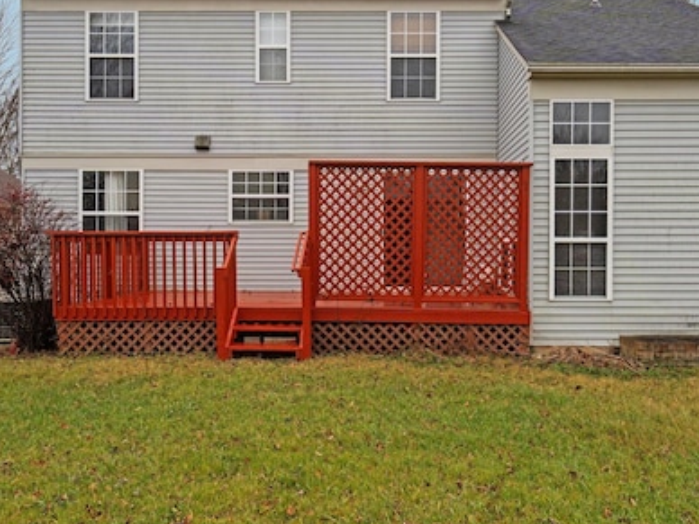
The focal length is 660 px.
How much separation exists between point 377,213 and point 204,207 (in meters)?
4.22

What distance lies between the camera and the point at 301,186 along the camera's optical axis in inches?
447

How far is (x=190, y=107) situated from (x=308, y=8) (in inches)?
104

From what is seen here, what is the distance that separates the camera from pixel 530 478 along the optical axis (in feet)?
13.8

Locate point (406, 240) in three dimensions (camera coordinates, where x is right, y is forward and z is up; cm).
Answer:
(72, 824, 27)

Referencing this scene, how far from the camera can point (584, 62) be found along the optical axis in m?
8.31

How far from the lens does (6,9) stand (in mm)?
25513

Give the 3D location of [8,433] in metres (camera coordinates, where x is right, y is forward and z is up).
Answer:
(-2.62, 5.23, -1.32)

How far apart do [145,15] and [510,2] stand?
6.54 m

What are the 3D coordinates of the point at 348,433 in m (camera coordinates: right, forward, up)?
(0.00, 5.04, -1.31)

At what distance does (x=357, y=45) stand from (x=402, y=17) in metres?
0.92

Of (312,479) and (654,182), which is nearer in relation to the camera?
(312,479)

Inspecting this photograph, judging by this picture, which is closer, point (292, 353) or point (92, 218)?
point (292, 353)

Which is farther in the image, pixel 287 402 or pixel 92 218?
pixel 92 218

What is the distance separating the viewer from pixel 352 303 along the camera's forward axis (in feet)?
27.8

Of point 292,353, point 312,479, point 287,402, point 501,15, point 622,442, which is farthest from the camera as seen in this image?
point 501,15

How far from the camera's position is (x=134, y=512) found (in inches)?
147

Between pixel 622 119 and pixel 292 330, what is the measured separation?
16.7 feet

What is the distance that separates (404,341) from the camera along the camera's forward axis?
27.2 ft

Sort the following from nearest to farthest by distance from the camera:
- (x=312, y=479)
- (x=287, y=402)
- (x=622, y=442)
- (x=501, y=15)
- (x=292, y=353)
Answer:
(x=312, y=479) → (x=622, y=442) → (x=287, y=402) → (x=292, y=353) → (x=501, y=15)

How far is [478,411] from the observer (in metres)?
5.67

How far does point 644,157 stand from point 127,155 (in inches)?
324

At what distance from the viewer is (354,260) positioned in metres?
8.39
